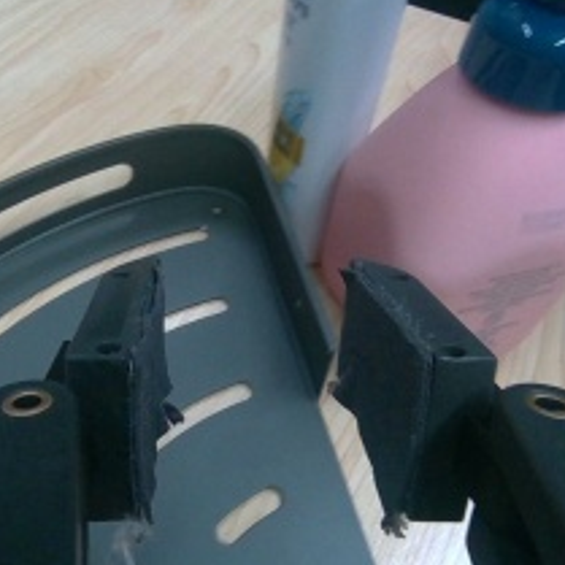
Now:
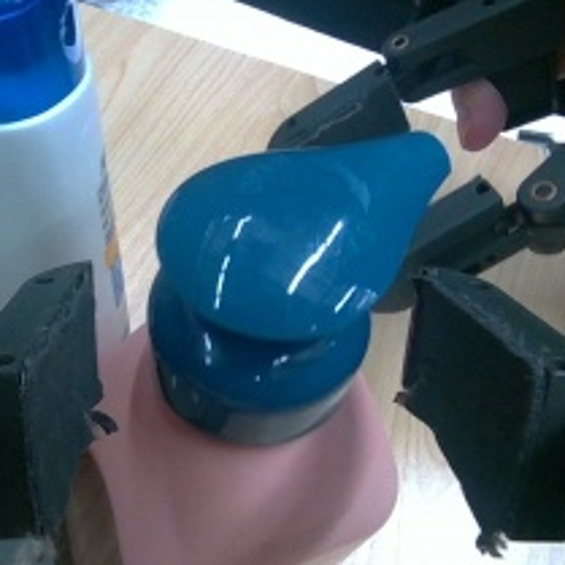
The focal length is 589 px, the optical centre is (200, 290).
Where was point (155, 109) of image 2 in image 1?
hidden
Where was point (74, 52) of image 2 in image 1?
out of view
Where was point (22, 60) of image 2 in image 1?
out of view
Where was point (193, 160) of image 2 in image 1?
hidden
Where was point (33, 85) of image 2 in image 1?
out of view
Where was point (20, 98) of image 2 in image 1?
out of view
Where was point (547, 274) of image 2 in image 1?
out of view
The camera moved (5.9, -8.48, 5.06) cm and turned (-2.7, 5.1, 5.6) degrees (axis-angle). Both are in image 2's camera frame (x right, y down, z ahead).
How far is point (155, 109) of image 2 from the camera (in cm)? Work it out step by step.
Match in image 1: hidden, so can't triangulate
Estimated depth: about 32.1 cm
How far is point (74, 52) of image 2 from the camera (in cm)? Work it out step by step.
Match in image 1: out of view, so can't triangulate
Estimated depth: about 10.0 cm
